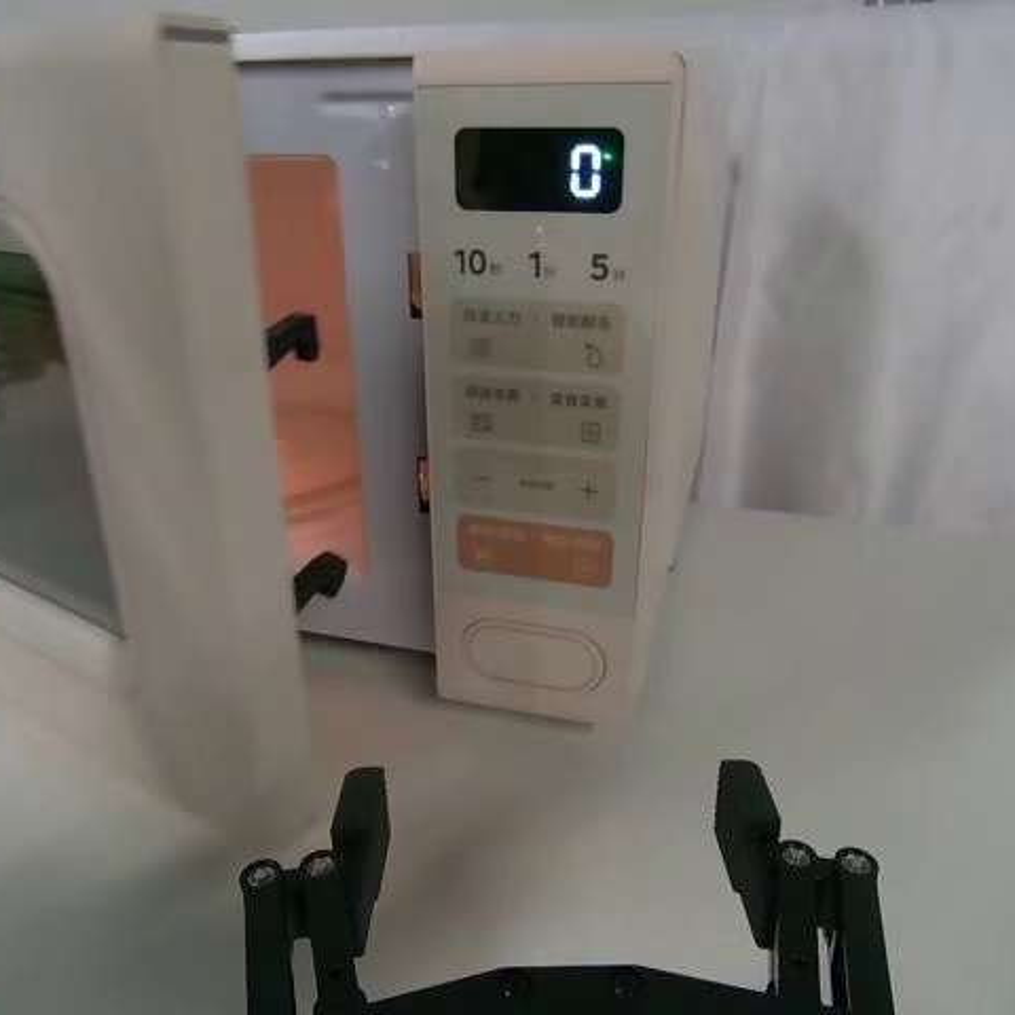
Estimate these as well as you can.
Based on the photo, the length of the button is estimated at 57 mm.
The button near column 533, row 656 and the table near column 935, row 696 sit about 190 mm from each other.
